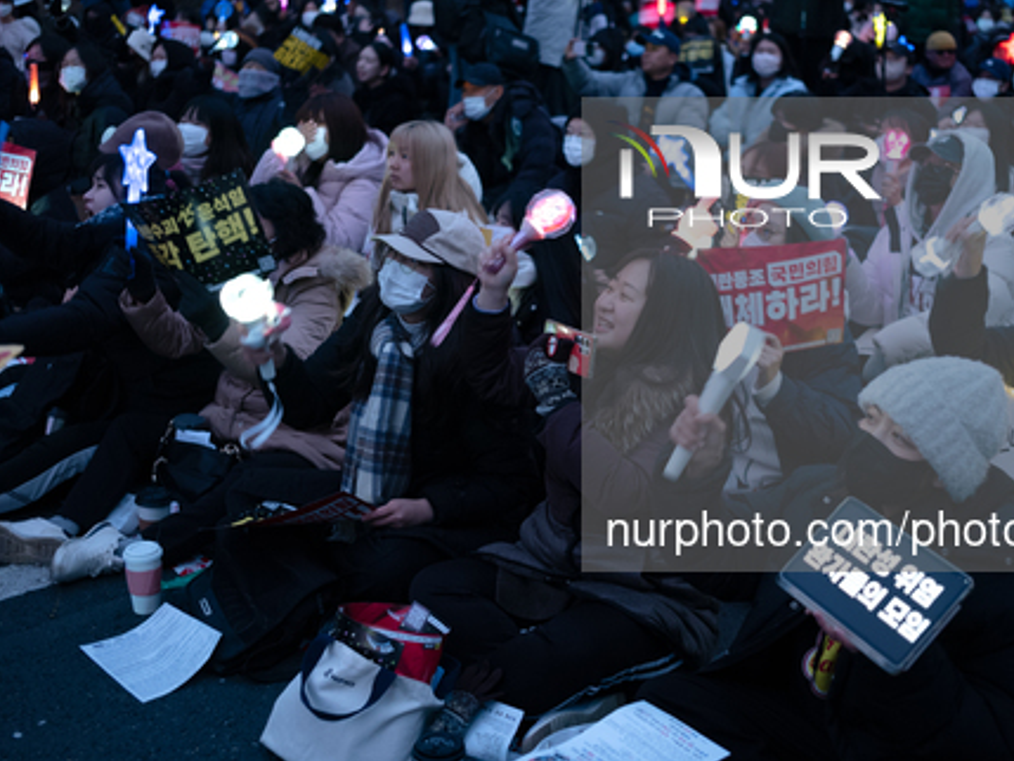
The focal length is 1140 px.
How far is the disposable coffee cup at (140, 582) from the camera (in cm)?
357.6
